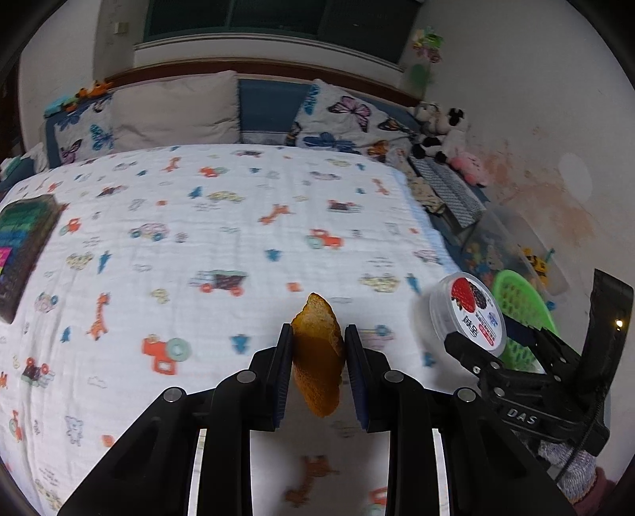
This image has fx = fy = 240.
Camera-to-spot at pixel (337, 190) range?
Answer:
37.9 centimeters.
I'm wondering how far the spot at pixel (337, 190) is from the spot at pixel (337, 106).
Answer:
80.2 centimeters.
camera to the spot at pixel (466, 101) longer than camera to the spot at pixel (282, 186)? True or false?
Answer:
True.
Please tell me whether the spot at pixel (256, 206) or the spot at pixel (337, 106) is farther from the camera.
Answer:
The spot at pixel (337, 106).
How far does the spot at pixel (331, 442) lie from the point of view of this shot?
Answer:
15.6 centimeters.
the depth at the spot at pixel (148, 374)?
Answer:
15.2 centimeters.
